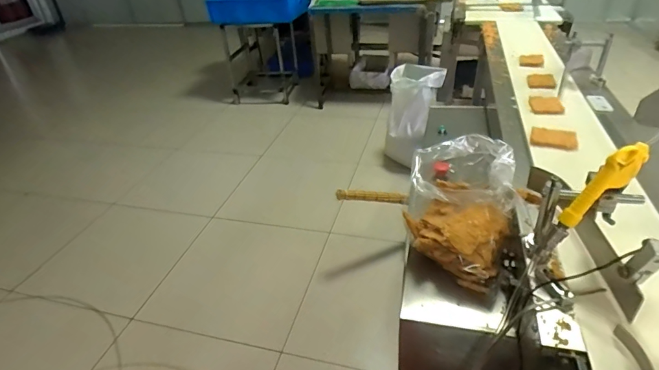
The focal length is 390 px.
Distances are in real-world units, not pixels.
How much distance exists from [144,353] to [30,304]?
0.548 m

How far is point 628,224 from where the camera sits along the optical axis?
0.608 metres

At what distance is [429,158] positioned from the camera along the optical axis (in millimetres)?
720

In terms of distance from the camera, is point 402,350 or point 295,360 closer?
point 402,350

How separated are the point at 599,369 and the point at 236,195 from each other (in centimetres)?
175.9

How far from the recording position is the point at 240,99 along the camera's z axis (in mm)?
2822

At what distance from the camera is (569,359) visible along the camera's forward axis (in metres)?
0.458

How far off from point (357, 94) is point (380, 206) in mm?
1218

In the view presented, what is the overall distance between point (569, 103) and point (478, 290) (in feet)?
1.972

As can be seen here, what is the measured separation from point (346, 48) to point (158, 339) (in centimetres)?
223.0

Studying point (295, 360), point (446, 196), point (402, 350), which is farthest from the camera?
point (295, 360)

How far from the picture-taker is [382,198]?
1.460 meters

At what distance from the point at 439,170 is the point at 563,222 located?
1.410ft

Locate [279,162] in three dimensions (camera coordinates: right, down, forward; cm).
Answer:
(-27.6, -12.6, 215.2)

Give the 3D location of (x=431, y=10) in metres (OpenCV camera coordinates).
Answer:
(0.646, -1.110, 2.481)

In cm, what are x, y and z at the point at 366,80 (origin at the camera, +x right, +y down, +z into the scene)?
(25.5, -72.9, 273.0)

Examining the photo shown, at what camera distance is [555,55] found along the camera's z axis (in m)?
1.250

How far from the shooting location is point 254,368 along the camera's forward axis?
132.0 cm

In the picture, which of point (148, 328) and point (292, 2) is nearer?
point (148, 328)

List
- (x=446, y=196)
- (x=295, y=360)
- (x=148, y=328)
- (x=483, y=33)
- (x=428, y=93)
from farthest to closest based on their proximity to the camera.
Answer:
(x=428, y=93)
(x=483, y=33)
(x=148, y=328)
(x=295, y=360)
(x=446, y=196)

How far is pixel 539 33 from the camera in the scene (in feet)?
4.788

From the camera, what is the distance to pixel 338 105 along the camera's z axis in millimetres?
2662

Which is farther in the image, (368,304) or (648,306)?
(368,304)
